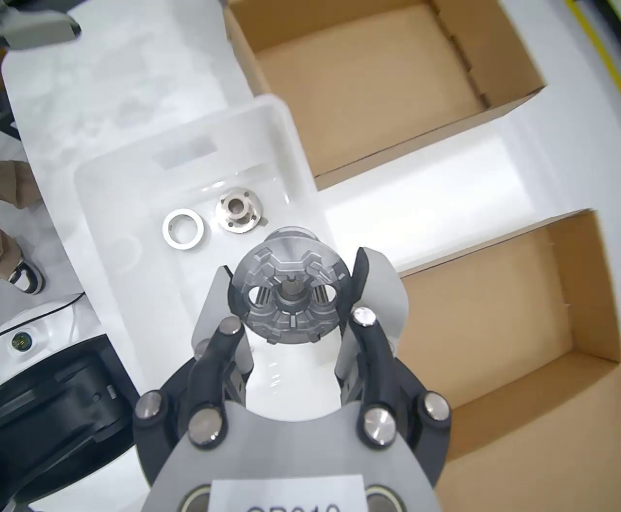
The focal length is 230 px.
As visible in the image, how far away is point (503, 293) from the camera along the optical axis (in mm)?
308

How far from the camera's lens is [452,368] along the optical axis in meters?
0.303

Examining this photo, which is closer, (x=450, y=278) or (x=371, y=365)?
(x=371, y=365)

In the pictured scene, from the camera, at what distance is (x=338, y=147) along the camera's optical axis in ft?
0.964

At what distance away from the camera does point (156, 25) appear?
284mm

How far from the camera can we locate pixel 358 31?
29.3 centimetres

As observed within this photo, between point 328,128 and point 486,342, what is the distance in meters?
0.353

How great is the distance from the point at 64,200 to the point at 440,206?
0.485m

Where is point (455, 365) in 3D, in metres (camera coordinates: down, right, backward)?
(0.148, 0.201, -0.303)

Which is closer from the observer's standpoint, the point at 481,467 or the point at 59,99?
the point at 481,467

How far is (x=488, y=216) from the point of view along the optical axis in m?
0.309

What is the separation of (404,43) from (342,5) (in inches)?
3.78

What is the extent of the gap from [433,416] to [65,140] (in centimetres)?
45.0

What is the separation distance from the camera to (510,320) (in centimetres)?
30.8

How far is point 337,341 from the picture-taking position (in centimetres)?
30.5

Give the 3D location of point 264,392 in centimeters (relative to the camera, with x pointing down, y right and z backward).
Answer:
(17.5, -5.1, -29.8)

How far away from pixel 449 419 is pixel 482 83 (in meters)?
0.398

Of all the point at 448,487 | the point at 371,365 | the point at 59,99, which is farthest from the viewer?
the point at 59,99

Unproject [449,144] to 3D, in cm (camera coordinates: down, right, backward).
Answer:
(-15.0, 19.8, -30.7)

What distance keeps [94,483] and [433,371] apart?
790 mm

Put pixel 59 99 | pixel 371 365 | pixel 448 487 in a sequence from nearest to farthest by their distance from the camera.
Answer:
pixel 371 365, pixel 448 487, pixel 59 99

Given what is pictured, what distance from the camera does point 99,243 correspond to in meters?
0.209
